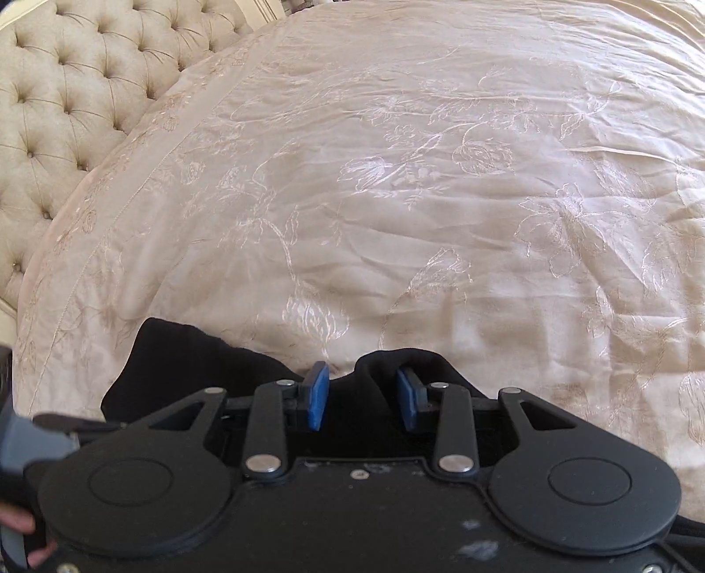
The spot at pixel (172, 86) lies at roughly 68.9 centimetres from the camera.
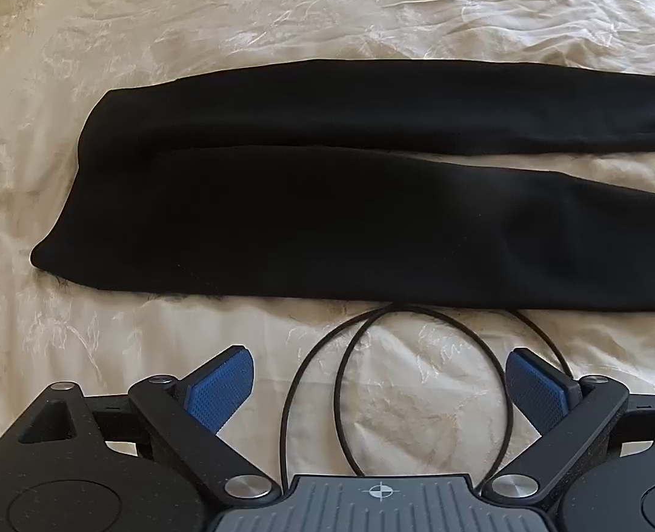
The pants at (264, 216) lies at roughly 35.9 centimetres from the camera.
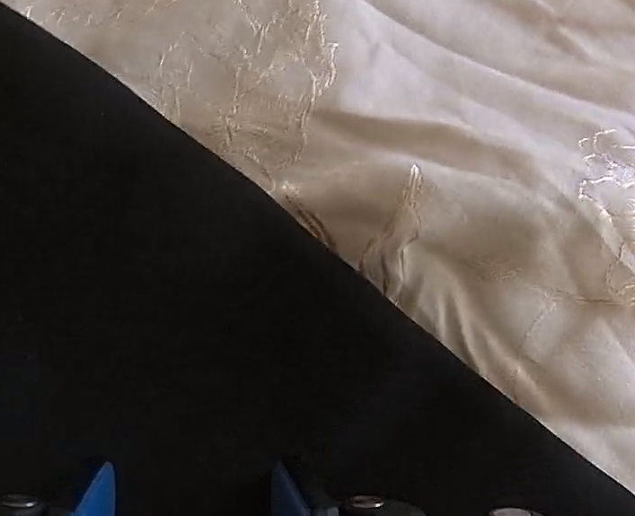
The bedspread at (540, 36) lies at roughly 17.8 centimetres from the camera.
